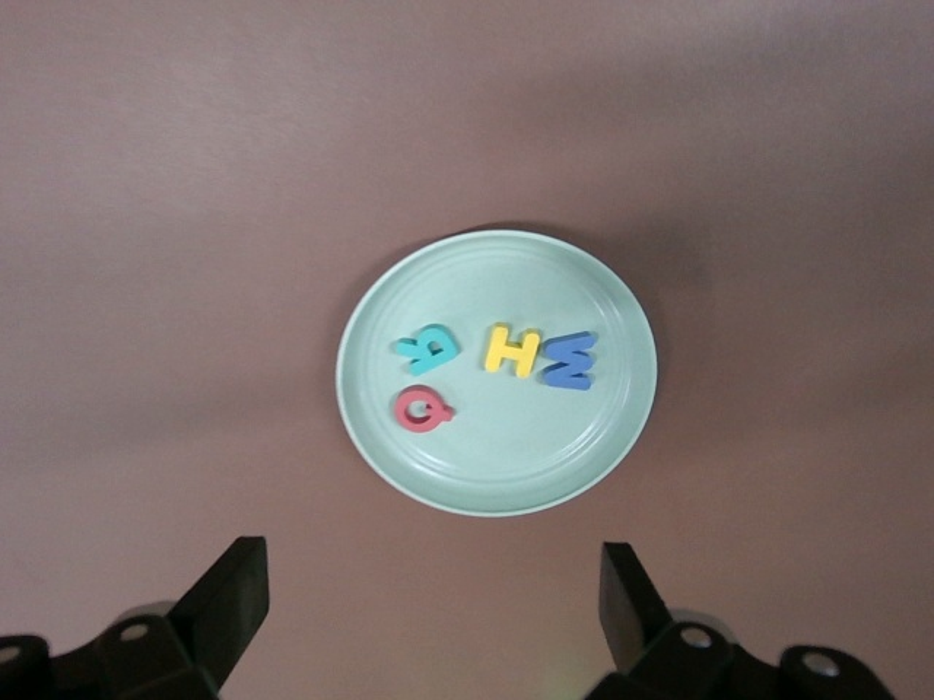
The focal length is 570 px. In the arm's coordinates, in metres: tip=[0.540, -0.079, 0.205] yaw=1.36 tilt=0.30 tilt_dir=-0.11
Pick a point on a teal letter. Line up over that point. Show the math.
Teal letter: pixel (426, 347)
Where the gripper would land: (444, 331)
Offset right in the image: about -0.012 m
Offset up in the image: about -0.011 m
Image right, in the arm's axes = (cos(yaw), sin(yaw)) = (cos(1.36), sin(1.36)) = (0.209, 0.978)
Image up, in the arm's axes = (-sin(yaw), cos(yaw)) = (-0.978, 0.209)
Move = offset right * image right + offset up * image up = -0.012 * (0.209, 0.978) + (-0.011) * (-0.978, 0.209) = (0.008, -0.014) m
New position = tip + move = (0.540, -0.079) + (0.008, -0.014) = (0.548, -0.093) m
Distance to move = sqrt(0.008^2 + (-0.014)^2) = 0.016 m
Lined up to begin with (within 0.02 m)? 0.016 < 0.02, so yes
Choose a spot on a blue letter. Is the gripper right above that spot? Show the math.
Blue letter: pixel (569, 360)
Where the gripper would land: (444, 331)
Offset right in the image: about 0.080 m
Offset up in the image: about -0.023 m
Image right, in the arm's axes = (cos(yaw), sin(yaw)) = (cos(1.36), sin(1.36)) = (0.209, 0.978)
Image up, in the arm's axes = (-sin(yaw), cos(yaw)) = (-0.978, 0.209)
Move = offset right * image right + offset up * image up = 0.080 * (0.209, 0.978) + (-0.023) * (-0.978, 0.209) = (0.039, 0.073) m
New position = tip + move = (0.540, -0.079) + (0.039, 0.073) = (0.579, -0.006) m
Distance to move = sqrt(0.039^2 + 0.073^2) = 0.083 m
Lined up (within 0.02 m)? 0.083 >= 0.02, so no
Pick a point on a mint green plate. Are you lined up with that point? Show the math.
Mint green plate: pixel (498, 463)
Where the gripper would land: (444, 331)
Offset right in the image: about 0.034 m
Offset up in the image: about -0.103 m
Image right, in the arm's axes = (cos(yaw), sin(yaw)) = (cos(1.36), sin(1.36)) = (0.209, 0.978)
Image up, in the arm's axes = (-sin(yaw), cos(yaw)) = (-0.978, 0.209)
Move = offset right * image right + offset up * image up = 0.034 * (0.209, 0.978) + (-0.103) * (-0.978, 0.209) = (0.108, 0.012) m
New position = tip + move = (0.540, -0.079) + (0.108, 0.012) = (0.648, -0.067) m
Distance to move = sqrt(0.108^2 + 0.012^2) = 0.109 m
Lined up (within 0.02 m)? 0.109 >= 0.02, so no
